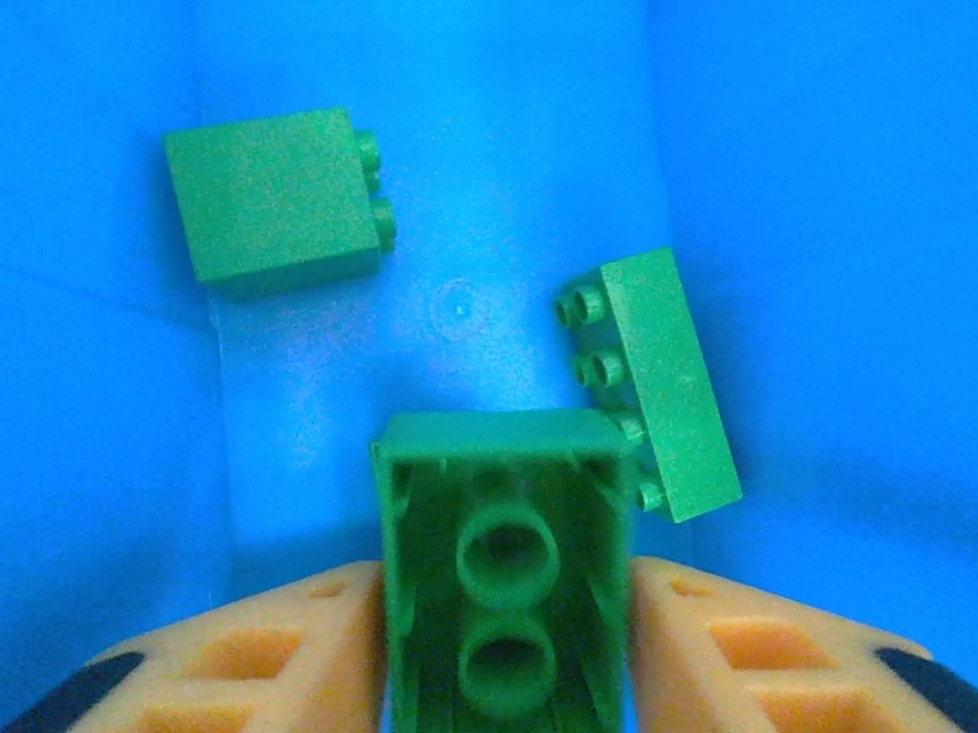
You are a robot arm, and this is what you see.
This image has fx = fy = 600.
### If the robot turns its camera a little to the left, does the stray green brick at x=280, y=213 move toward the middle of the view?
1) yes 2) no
1)

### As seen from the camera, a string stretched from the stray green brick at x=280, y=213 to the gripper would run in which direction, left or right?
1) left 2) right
2)

